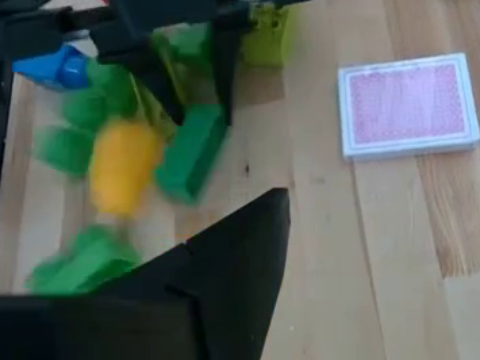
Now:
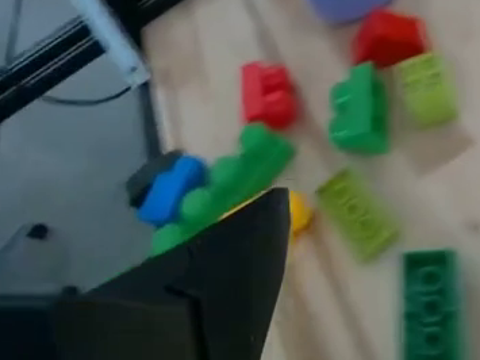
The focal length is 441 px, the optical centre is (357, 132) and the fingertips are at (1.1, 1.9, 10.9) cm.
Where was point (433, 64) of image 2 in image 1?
[283, 13]
